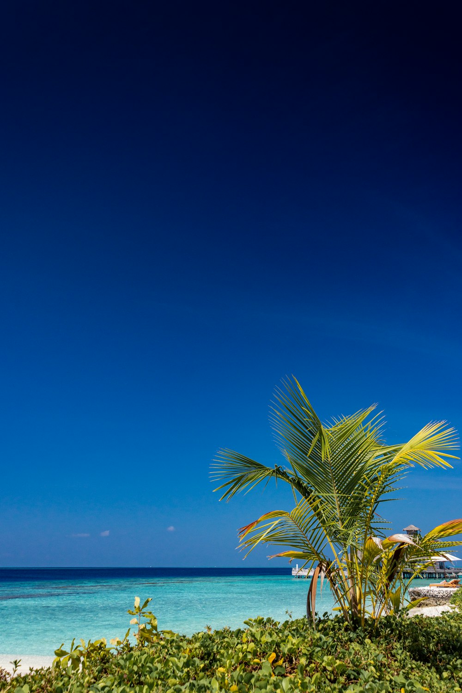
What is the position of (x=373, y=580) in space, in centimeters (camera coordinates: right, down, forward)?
(143, 235, 441)

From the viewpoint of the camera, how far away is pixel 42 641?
34.6 feet

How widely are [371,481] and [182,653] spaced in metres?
2.39

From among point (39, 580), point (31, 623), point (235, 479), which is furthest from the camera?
point (39, 580)

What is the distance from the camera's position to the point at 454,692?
2.84 m

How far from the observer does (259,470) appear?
15.6 feet

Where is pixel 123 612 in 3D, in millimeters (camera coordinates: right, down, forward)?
(-3830, 9497, 15711)

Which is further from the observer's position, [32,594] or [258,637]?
[32,594]

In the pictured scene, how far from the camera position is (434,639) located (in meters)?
4.11

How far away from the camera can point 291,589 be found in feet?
99.8

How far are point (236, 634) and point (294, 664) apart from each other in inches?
28.0

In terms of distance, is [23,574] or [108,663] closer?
[108,663]

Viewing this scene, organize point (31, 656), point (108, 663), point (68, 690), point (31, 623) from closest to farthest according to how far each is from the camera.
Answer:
point (68, 690), point (108, 663), point (31, 656), point (31, 623)

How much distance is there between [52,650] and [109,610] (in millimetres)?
8396

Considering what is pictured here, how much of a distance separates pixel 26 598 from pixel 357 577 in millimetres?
24456

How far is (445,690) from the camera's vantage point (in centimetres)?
288

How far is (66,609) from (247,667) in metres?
17.6

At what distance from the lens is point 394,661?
3.65m

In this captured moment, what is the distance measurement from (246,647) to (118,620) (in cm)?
1261

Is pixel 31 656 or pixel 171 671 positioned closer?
pixel 171 671

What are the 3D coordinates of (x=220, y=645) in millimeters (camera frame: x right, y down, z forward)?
(-83, 2382, 3514)

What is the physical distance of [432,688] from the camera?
9.78ft

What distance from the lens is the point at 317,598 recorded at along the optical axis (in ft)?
73.6
